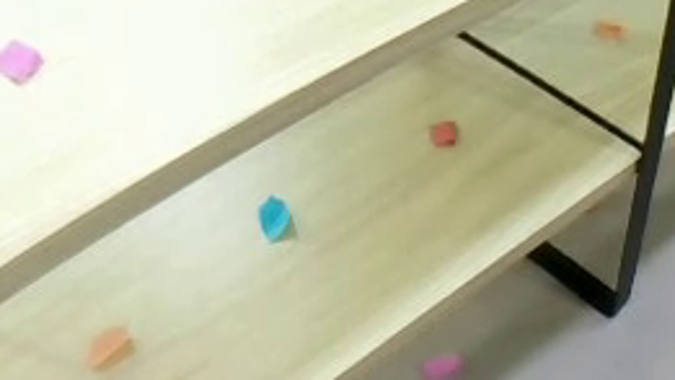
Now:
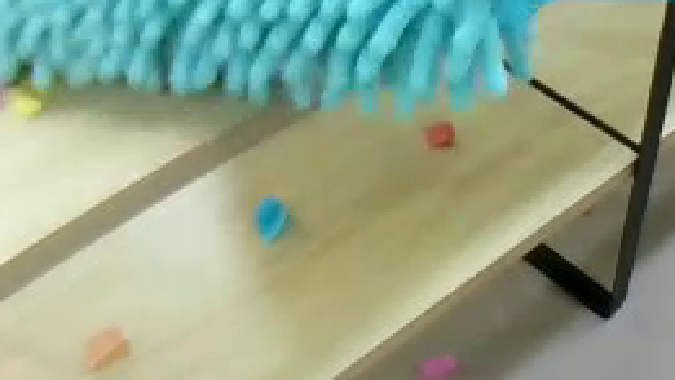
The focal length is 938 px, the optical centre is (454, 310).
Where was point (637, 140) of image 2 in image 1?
[641, 138]
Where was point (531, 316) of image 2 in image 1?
[535, 314]
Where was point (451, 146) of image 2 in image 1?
[455, 144]
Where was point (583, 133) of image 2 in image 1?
[586, 131]
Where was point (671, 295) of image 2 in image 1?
out of view
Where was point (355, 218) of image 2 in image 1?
[359, 216]
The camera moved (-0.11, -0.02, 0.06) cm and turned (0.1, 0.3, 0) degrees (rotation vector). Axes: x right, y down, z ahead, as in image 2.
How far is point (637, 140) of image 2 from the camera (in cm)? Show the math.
Same point in image 1: (641, 138)
Lens distortion: small
With the camera's turn undone = (641, 138) rotated by (-0.1, -0.3, 0) degrees = (636, 140)
Disparity in x = 636 - 637 = -1 px, too small to triangulate
Depth: about 58.3 cm
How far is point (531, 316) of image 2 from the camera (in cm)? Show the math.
Same point in image 1: (535, 314)
Lens distortion: small
With the camera's turn undone = (535, 314) rotated by (-0.1, -0.3, 0) degrees = (530, 316)
Disparity in x = 530 - 531 = -1 px, too small to triangulate
Depth: about 69.8 cm
